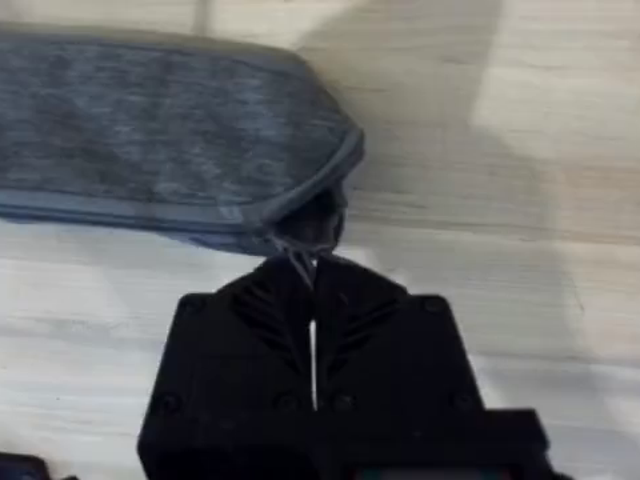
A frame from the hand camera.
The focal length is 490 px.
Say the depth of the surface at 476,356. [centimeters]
32.2 centimeters.
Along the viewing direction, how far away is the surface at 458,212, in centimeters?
I'd estimate 27.2 centimeters.
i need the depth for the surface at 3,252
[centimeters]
Close to 30.5 centimeters.
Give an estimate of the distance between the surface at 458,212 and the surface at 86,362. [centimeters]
Just about 27.6 centimeters.
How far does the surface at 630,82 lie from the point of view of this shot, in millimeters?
I'd estimate 232 millimeters.
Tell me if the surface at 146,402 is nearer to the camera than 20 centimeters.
No.
